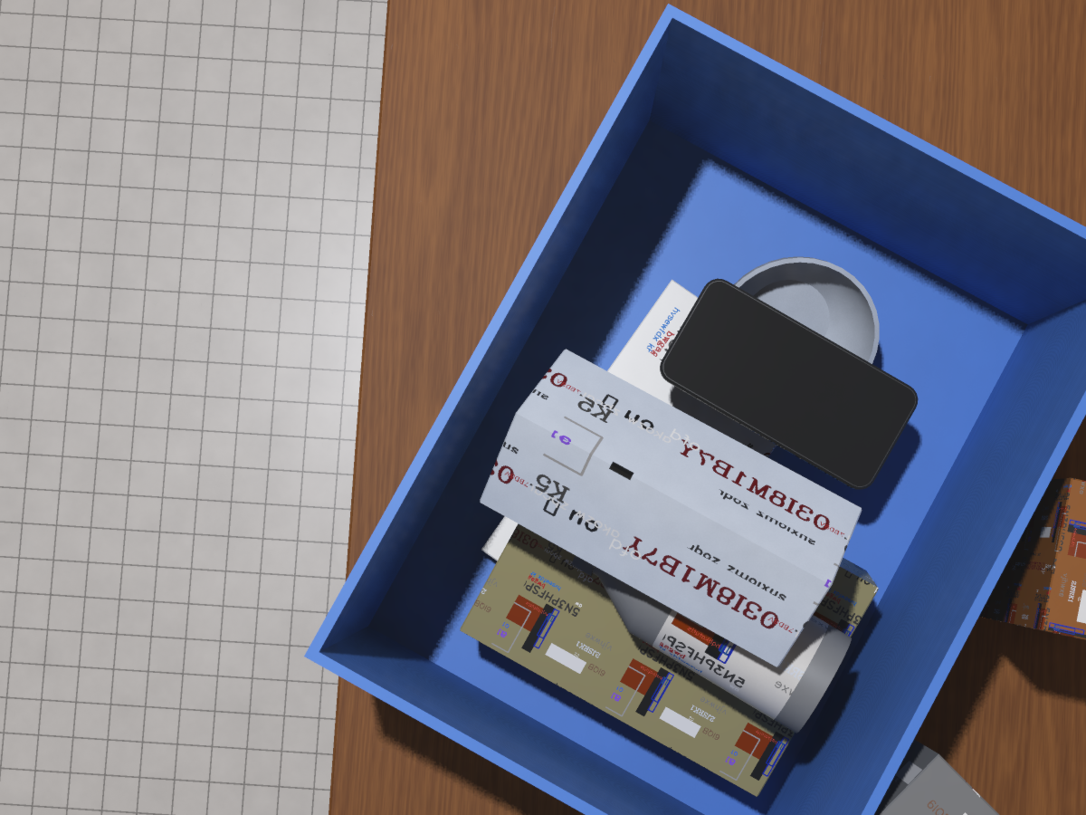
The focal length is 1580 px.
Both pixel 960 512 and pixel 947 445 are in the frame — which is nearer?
pixel 960 512

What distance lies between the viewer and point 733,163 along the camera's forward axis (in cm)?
106.2

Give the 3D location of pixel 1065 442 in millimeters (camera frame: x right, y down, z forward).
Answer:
(276, 18, 835)

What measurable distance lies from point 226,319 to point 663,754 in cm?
100.0

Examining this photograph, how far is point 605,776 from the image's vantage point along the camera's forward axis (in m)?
0.959

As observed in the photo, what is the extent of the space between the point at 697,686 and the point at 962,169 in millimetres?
345

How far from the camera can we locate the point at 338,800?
1042 mm

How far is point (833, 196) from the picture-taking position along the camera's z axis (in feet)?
3.325

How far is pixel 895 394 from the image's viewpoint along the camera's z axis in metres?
0.966

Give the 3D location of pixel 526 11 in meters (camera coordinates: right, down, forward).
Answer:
(-0.011, -0.271, 1.080)

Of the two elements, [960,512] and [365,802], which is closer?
[960,512]

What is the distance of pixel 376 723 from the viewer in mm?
1045

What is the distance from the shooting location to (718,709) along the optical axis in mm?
963

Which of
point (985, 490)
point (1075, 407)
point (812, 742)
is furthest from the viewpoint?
point (812, 742)

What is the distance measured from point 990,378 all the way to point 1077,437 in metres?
0.070

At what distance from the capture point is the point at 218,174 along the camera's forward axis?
1879mm

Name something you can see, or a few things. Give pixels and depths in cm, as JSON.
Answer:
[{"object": "phone", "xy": [788, 384], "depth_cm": 96.7}]

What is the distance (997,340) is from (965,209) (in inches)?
7.16
